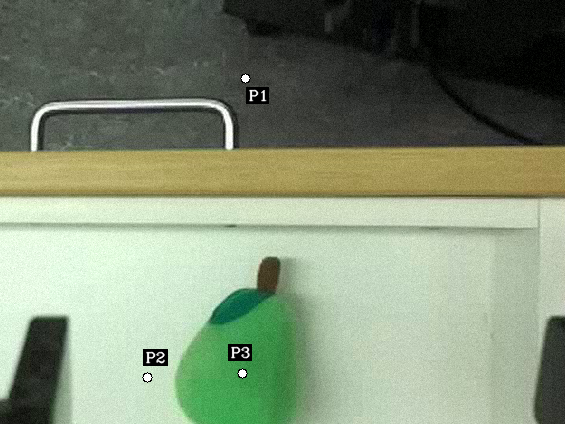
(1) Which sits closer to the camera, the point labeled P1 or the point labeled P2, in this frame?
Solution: Going with the point labeled P2.
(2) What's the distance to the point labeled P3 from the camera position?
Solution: Close to 396 mm.
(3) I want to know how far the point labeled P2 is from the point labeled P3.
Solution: ~114 mm
